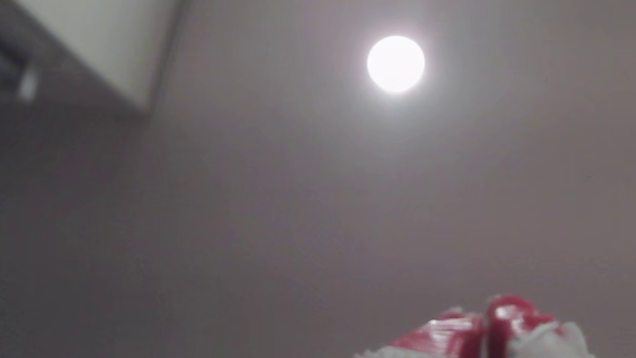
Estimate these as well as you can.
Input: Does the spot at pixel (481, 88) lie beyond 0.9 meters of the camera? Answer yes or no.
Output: no
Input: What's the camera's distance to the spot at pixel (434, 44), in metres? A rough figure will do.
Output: ~0.60 meters
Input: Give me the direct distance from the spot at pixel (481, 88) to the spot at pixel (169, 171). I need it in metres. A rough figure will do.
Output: ~0.29 meters
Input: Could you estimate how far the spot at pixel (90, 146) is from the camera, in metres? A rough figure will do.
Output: ~0.63 meters
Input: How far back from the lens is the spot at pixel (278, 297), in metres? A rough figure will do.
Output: ~0.58 meters
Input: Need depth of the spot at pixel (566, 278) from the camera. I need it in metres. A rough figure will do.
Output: ~0.55 meters
